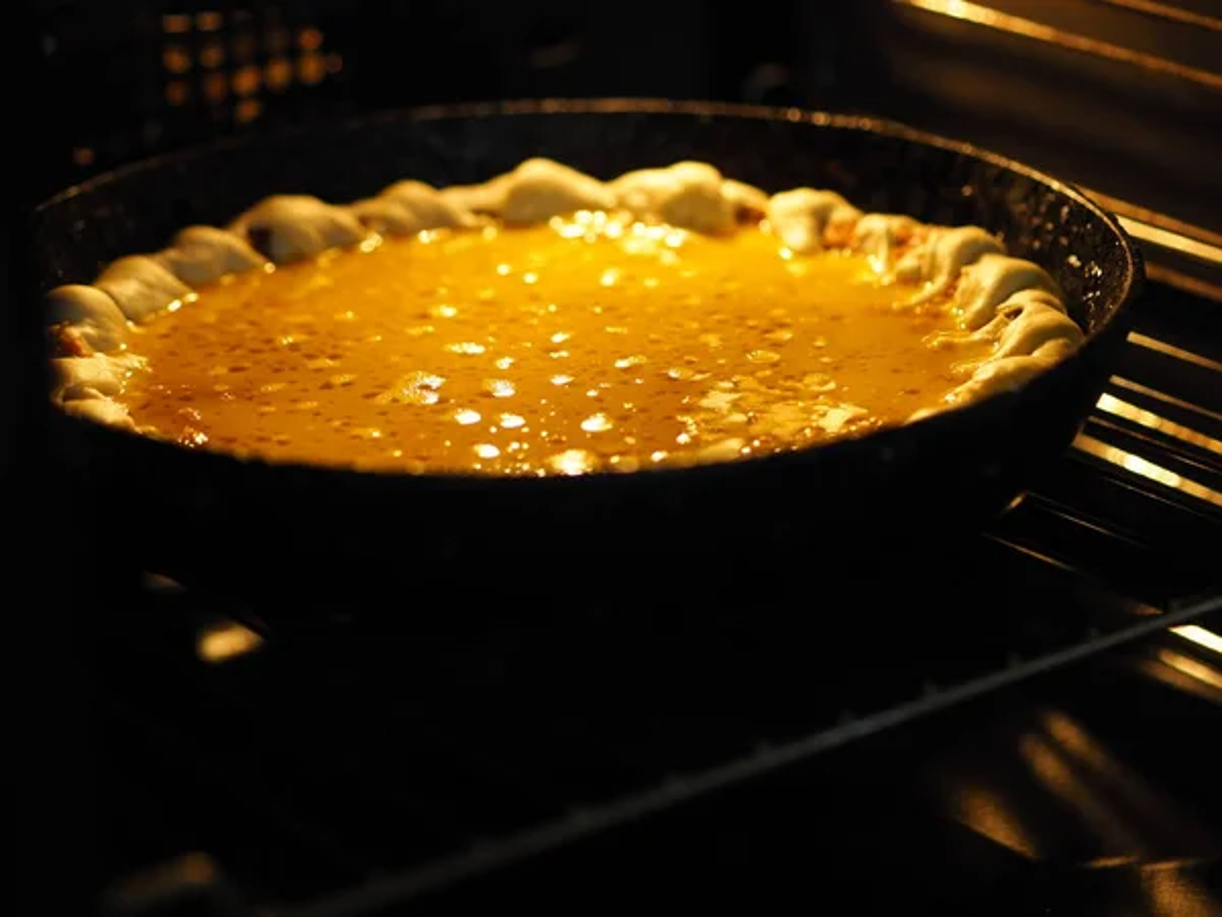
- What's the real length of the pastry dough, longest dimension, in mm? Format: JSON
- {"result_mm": 270}
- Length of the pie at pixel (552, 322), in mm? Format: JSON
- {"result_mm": 259}
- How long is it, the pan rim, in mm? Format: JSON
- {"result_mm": 308}
